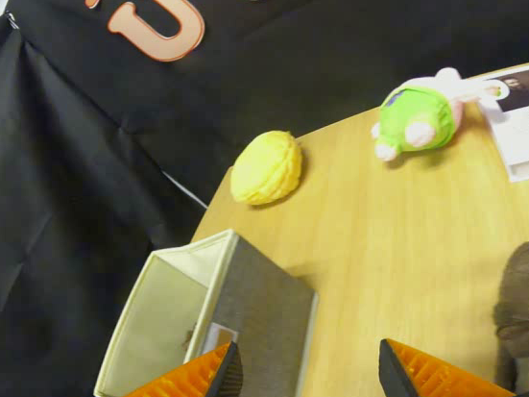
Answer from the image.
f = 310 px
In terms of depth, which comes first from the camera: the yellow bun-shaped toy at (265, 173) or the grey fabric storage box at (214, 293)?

grey fabric storage box

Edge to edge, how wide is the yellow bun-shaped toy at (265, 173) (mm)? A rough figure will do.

130

